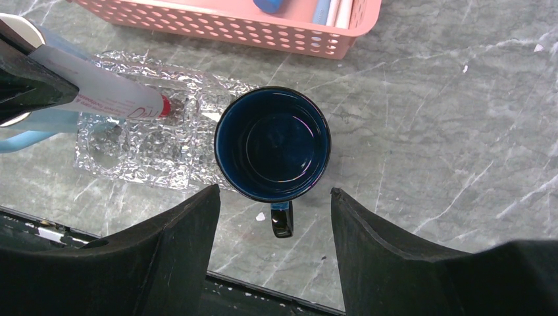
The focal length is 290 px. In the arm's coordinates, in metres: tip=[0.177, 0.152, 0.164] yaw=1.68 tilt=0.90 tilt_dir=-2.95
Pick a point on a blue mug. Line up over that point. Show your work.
Blue mug: pixel (272, 143)
Where the gripper would land: (293, 179)
Gap right in the picture ≈ -0.022 m
Gap up in the picture ≈ 0.036 m
Picture right, in the arm's axes = (cos(yaw), sin(yaw)) = (cos(1.68), sin(1.68)) = (-0.109, 0.994)
Picture up, in the arm's axes = (-sin(yaw), cos(yaw)) = (-0.994, -0.109)
Move = gap right · picture right + gap up · picture up = -0.022 · (-0.109, 0.994) + 0.036 · (-0.994, -0.109) = (-0.033, -0.026) m
Target = tip + move = (0.177, 0.152) + (-0.033, -0.026) = (0.144, 0.126) m
Distance to move = √((-0.033)² + (-0.026)²) = 0.042 m
Lined up to begin with (within 0.02 m)? 0.042 ≥ 0.02, so no
